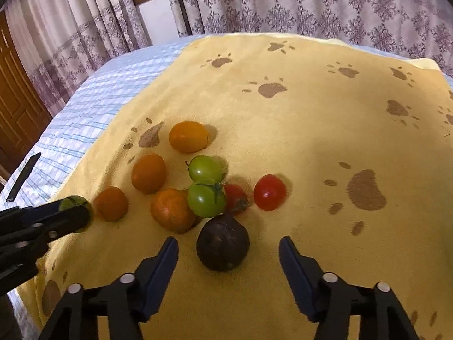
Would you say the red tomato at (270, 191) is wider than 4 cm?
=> No
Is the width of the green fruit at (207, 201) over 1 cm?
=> Yes
